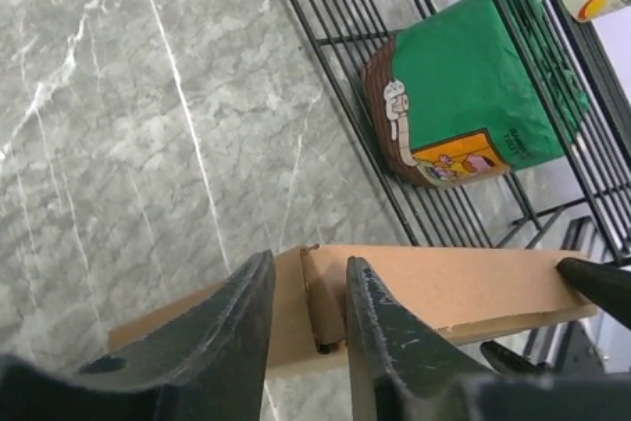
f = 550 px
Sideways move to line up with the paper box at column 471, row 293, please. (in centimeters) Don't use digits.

six centimetres to the right

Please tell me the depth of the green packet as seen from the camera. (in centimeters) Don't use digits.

thirty-five centimetres

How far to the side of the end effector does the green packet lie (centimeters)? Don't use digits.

nine centimetres to the right

